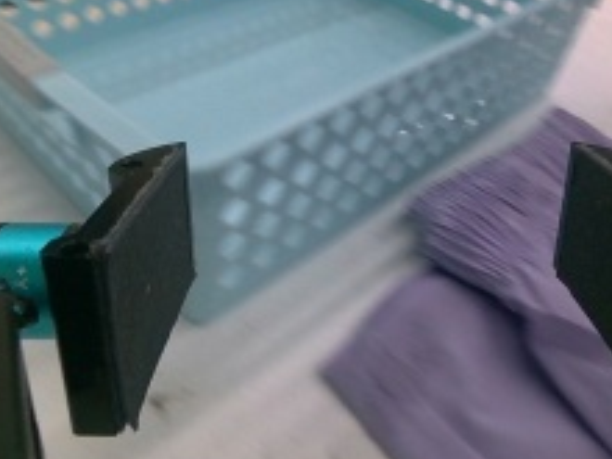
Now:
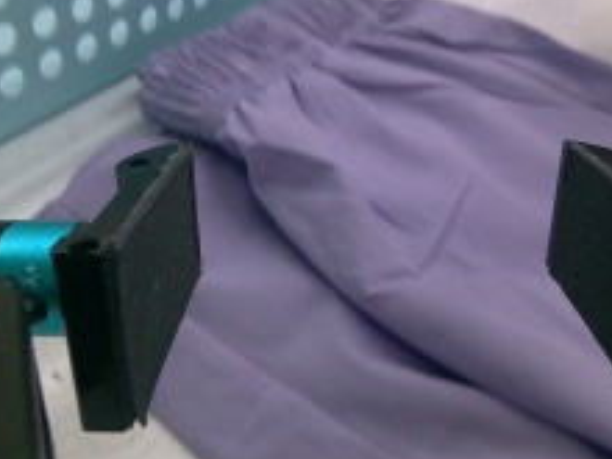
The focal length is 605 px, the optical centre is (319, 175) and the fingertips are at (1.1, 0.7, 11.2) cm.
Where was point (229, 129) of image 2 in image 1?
[516, 291]
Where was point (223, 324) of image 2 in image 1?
out of view
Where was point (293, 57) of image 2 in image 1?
[548, 210]
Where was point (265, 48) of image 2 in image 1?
[526, 201]
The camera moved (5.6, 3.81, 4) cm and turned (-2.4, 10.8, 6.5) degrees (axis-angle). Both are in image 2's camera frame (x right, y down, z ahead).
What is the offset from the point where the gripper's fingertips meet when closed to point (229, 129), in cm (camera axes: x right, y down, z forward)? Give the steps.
Same point in image 1: (516, 291)
Lens distortion: small
Corrected for the turn = (516, 291) rotated by (2.4, -10.8, -6.5) degrees = (405, 245)
Parallax in x = 405 - 229 = 176 px
Pixels from centre = 405 - 319 = 86 px
Depth = (focal length × move right - pixels from centre × move ahead) / parallax = (605 × 5.6 - 86 × 4) / 176 = (3388 - 344) / 176 = 3044 / 176 = 17.3 cm
Right of the camera = (x - centre x) × depth / focal length = (229 - 319) × 17.3 / 605 = -2.6 cm
Down from the camera = (y - centre y) × depth / focal length = (129 - 175) × 17.3 / 605 = -1.3 cm
Offset = (right, down, depth) - fingertips = (-2.6, -1.3, 17.3) - (1.1, 0.7, 11.2) = (-3.7, -2.0, 6.1) cm
Is that point where the fingertips would close? no
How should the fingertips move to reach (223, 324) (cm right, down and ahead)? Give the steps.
Same point in image 1: out of view, so can't triangulate
Depth by eye ≈ 14.9 cm
Right of the camera = (x - centre x) × depth / focal length = (223 - 319) × 14.9 / 605 = -2.4 cm
Down from the camera = (y - centre y) × depth / focal length = (324 - 175) × 14.9 / 605 = 3.7 cm
Offset = (right, down, depth) - fingertips = (-2.4, 3.7, 14.9) - (1.1, 0.7, 11.2) = (-3.5, 3.0, 3.7) cm
Is that point where the fingertips would close? no
